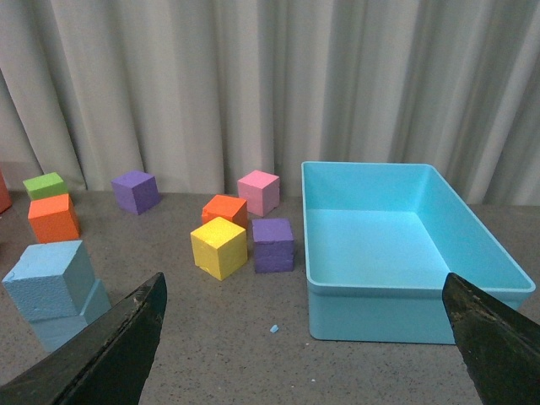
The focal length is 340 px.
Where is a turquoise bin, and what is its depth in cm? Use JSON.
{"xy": [396, 299], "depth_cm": 35.3}
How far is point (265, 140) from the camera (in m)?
0.674
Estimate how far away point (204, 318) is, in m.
0.436
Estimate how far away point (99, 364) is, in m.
0.068
